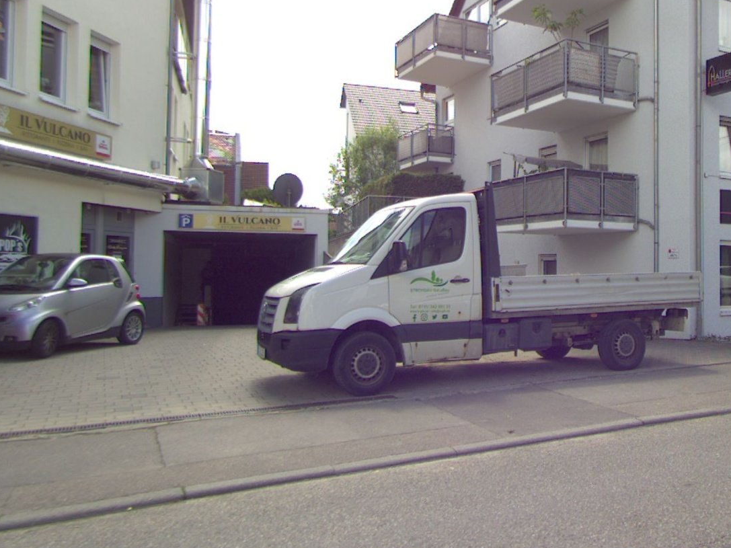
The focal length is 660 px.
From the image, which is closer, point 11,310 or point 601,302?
point 601,302

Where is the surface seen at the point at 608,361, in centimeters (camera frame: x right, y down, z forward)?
(327, 115, 862)

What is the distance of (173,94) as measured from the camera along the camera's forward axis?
68.4ft

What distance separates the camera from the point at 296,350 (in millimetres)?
7377

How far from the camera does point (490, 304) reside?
7.93 metres

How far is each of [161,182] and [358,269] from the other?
1060 cm

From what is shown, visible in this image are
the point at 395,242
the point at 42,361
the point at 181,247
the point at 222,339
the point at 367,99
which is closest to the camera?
the point at 395,242

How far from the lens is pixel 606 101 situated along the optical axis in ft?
45.6

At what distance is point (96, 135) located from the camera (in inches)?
574

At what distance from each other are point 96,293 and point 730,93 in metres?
12.9

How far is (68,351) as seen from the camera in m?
10.5

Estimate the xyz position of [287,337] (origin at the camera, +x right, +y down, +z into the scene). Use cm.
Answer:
(-80, 65, 743)

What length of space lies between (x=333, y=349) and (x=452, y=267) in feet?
5.43

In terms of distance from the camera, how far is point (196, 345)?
11.2 metres

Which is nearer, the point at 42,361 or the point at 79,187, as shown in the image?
the point at 42,361

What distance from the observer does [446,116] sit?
75.9 feet

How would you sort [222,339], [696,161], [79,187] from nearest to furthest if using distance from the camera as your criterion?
[222,339] < [696,161] < [79,187]

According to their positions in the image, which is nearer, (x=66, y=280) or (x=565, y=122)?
(x=66, y=280)

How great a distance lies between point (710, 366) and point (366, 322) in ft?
15.3

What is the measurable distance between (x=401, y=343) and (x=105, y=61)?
1104 centimetres

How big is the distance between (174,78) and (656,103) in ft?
46.8

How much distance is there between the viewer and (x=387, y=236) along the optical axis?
25.1ft

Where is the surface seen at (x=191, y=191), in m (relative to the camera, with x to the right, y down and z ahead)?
(-4.22, -1.99, 17.32)
